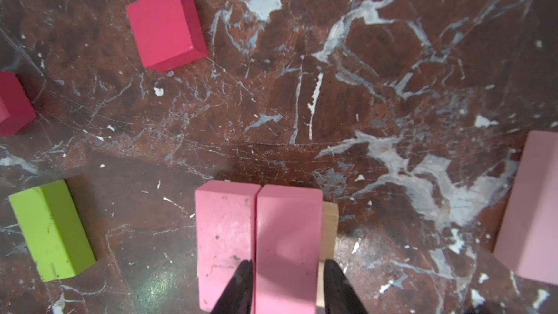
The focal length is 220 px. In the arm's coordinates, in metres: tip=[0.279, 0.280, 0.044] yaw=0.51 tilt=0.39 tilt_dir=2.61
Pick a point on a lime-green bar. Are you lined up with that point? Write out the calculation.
Lime-green bar: at (43, 205)
Where the gripper would land: (285, 263)
Error right in the image ≈ -0.161 m
Error up in the image ≈ 0.010 m
Image right, in the arm's axes = (cos(yaw), sin(yaw)) = (cos(0.51), sin(0.51)) = (0.873, 0.488)
Image up, in the arm's axes = (-sin(yaw), cos(yaw)) = (-0.488, 0.873)
Move = error right × image right + error up × image up = -0.161 × (0.873, 0.488) + 0.010 × (-0.488, 0.873) = (-0.145, -0.070) m
New position = tip + move = (0.279, 0.280) + (-0.145, -0.070) = (0.134, 0.210) m
Length of the move = √((-0.145)² + (-0.070)²) = 0.161 m
Lined up (within 0.02 m)? 0.161 ≥ 0.02, so no
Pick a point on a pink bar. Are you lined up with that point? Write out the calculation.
Pink bar: at (288, 207)
Where the gripper would land: (285, 263)
Error right in the image ≈ 0.002 m
Error up in the image ≈ 0.025 m
Image right, in the arm's axes = (cos(yaw), sin(yaw)) = (cos(0.51), sin(0.51)) = (0.873, 0.488)
Image up, in the arm's axes = (-sin(yaw), cos(yaw)) = (-0.488, 0.873)
Move = error right × image right + error up × image up = 0.002 × (0.873, 0.488) + 0.025 × (-0.488, 0.873) = (-0.010, 0.023) m
New position = tip + move = (0.279, 0.280) + (-0.010, 0.023) = (0.269, 0.303) m
Length of the move = √((-0.010)² + 0.023²) = 0.025 m
Lined up (within 0.02 m)? 0.025 ≥ 0.02, so no
